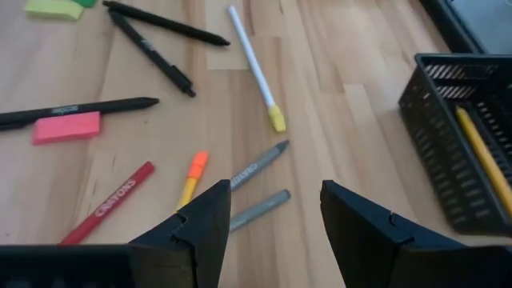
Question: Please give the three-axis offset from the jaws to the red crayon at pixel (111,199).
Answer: left 4.4 inches, down 1.8 inches, forward 2.5 inches

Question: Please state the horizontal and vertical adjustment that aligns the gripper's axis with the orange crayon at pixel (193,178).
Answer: left 2.2 inches, down 1.4 inches

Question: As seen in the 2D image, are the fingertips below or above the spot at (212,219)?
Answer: above

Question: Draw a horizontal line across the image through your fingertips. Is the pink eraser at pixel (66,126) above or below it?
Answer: above

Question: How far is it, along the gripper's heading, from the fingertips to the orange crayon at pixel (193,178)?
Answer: 3.1 inches

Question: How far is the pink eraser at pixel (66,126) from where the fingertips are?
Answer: 7.3 inches

